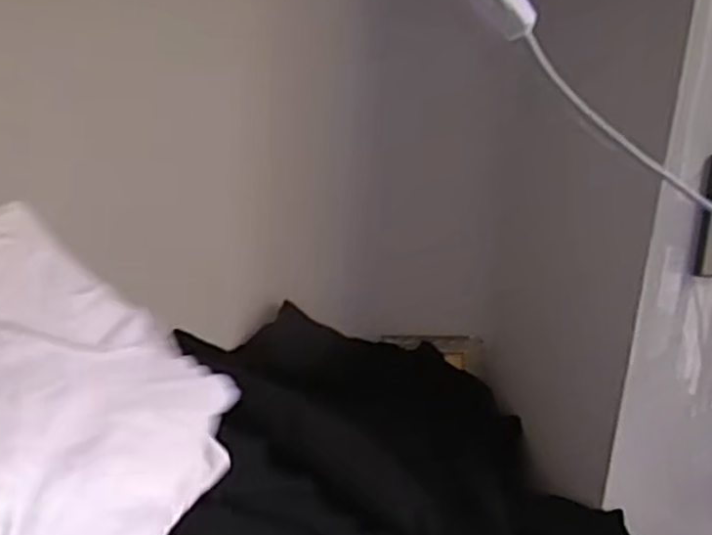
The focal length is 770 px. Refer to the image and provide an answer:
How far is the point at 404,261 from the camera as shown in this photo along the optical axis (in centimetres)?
80.2

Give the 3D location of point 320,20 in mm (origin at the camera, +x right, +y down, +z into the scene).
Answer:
(-34, -230, 739)

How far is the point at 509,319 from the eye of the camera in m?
0.748

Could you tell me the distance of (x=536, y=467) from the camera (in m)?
0.704

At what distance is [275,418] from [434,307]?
262mm

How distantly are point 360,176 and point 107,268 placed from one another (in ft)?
0.890

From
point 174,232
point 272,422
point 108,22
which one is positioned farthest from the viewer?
point 174,232

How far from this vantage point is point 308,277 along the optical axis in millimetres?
806

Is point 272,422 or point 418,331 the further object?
point 418,331

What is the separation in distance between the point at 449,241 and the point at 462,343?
109 millimetres

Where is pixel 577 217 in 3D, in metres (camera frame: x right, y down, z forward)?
(0.183, -0.040, 0.666)

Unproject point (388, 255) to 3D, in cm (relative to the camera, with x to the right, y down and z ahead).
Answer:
(3.2, -1.1, 80.5)

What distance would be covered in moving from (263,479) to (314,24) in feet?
1.407

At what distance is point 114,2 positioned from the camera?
68.1 cm

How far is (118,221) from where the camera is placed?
73.8 centimetres

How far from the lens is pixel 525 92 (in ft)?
2.347

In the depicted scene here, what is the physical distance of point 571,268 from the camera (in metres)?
0.671

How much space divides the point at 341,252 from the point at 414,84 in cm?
17.9

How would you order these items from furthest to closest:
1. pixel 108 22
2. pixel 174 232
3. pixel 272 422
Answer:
pixel 174 232 > pixel 108 22 > pixel 272 422

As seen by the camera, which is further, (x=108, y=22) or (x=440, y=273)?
(x=440, y=273)

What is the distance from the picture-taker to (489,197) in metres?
0.758

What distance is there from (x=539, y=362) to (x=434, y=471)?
0.477ft

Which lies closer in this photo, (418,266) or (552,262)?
(552,262)
